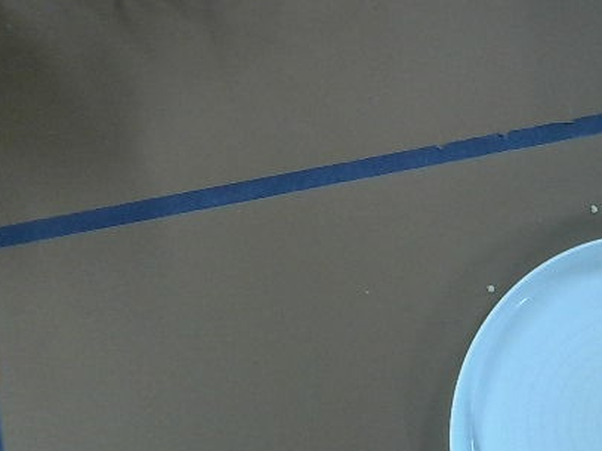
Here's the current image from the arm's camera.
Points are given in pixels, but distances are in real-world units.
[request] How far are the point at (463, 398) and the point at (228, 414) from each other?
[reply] 11.3 cm
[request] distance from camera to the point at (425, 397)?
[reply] 33.8 cm
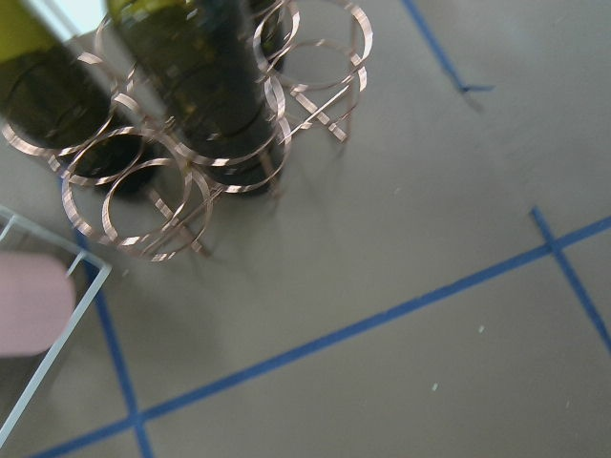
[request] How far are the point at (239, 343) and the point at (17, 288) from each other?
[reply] 17.4 cm
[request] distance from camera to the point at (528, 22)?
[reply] 45.9 cm
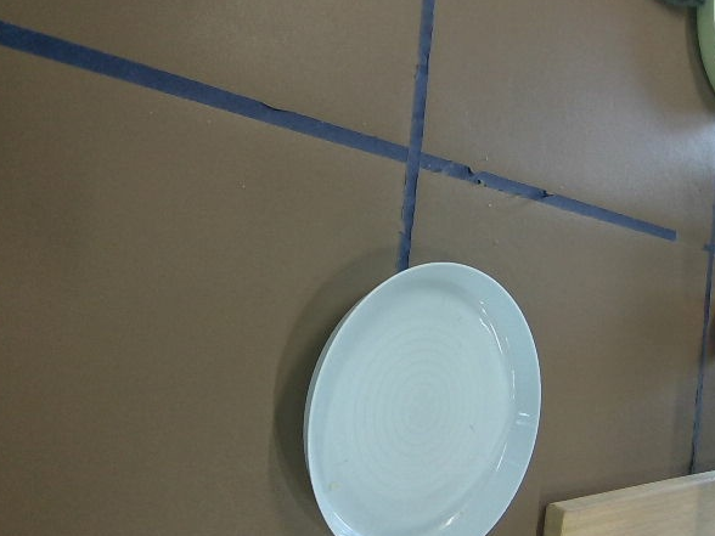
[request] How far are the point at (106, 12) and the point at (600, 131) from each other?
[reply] 37.1 cm
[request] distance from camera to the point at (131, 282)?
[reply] 25.9 cm
